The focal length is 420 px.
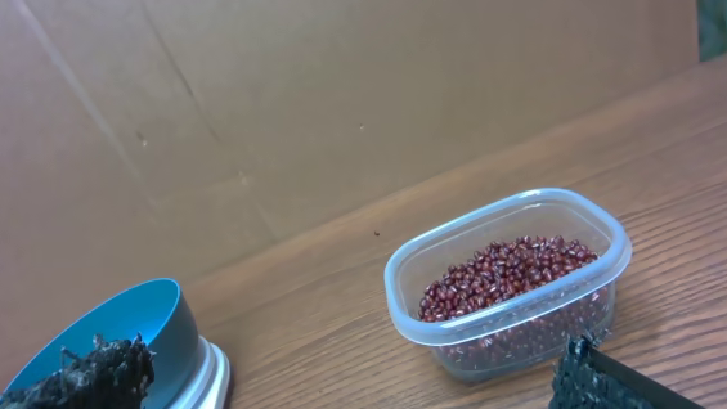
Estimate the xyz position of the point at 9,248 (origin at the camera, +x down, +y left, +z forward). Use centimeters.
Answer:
(6.9, 55.2, 63.5)

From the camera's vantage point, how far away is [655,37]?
0.570 m

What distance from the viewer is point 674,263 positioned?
0.313 m

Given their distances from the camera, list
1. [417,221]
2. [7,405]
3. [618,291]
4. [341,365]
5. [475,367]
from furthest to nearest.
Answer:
1. [417,221]
2. [341,365]
3. [618,291]
4. [475,367]
5. [7,405]

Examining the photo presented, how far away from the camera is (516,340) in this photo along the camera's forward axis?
263mm

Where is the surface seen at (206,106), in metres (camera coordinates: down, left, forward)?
(-0.136, 0.217, 0.574)

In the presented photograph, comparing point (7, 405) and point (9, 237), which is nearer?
point (7, 405)

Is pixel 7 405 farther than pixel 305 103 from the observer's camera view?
No

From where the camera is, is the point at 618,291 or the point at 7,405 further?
the point at 618,291

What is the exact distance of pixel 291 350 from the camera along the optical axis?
0.409 meters

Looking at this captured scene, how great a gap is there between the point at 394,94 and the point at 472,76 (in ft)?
0.361

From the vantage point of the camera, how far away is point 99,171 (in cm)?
60.0

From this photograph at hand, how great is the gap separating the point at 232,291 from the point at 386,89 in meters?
0.350

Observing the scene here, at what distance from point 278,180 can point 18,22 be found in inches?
15.05

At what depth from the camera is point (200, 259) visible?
2.162 feet

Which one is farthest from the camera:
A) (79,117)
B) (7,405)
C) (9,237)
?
(9,237)

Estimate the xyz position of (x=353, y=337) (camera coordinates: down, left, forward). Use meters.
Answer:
(0.125, 0.010, 0.389)

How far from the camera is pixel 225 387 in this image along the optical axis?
0.376m

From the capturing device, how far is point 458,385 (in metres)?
0.298

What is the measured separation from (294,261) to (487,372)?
1.126 feet

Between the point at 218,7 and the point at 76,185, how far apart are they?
0.336m

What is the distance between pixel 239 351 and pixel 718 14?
2.423 feet

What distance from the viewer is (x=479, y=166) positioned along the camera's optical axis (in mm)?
590
